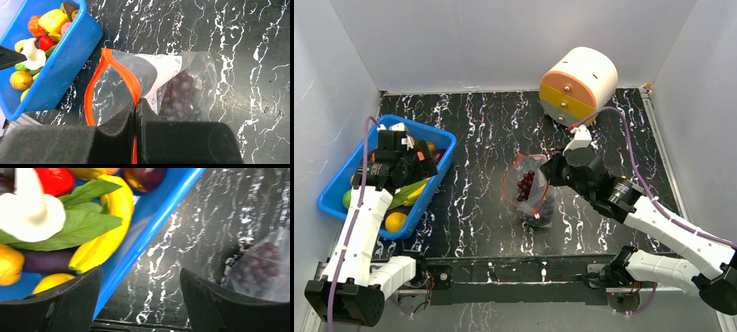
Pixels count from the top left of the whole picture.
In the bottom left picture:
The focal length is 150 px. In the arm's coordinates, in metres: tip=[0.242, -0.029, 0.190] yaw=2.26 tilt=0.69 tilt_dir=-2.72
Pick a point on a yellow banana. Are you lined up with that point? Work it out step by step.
Yellow banana: pixel (109, 233)
Where the gripper would land if lowered straight down: (133, 257)
Gap right in the picture ~ -0.031 m
Gap up in the picture ~ 0.029 m
Picture right, in the arm's axes = (cos(yaw), sin(yaw)) = (cos(2.26), sin(2.26)) = (-0.636, 0.772)
Picture up, in the arm's axes = (-sin(yaw), cos(yaw)) = (-0.772, -0.636)
Move = gap right * picture right + gap up * picture up = -0.031 * (-0.636, 0.772) + 0.029 * (-0.772, -0.636) = (-0.003, -0.042) m
New position = tip + move = (0.242, -0.029) + (-0.003, -0.042) = (0.239, -0.071) m
Length of the move = sqrt((-0.003)**2 + (-0.042)**2) = 0.042 m
Lined up (within 0.02 m)? 0.042 >= 0.02, so no
